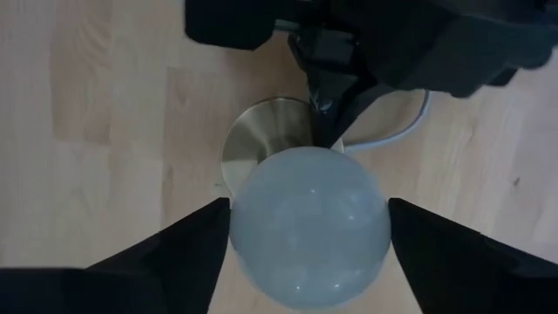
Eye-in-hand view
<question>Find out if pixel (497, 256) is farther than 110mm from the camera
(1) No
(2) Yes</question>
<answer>1</answer>
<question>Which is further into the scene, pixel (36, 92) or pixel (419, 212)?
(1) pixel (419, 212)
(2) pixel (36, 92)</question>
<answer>2</answer>
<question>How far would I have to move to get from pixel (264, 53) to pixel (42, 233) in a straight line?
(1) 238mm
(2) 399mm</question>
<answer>1</answer>
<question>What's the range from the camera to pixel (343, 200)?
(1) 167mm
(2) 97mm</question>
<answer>2</answer>
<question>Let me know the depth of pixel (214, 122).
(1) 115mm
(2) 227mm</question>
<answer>2</answer>
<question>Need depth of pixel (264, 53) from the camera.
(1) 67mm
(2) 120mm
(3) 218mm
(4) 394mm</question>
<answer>3</answer>
